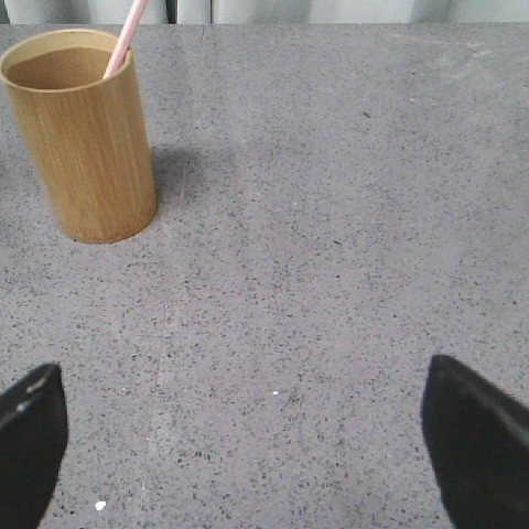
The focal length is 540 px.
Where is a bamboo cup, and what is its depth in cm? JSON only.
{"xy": [87, 144], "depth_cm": 34.0}
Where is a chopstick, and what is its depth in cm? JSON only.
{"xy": [127, 33], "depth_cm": 33.6}
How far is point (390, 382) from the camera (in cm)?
32.6
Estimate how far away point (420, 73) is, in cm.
56.9
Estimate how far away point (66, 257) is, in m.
0.396
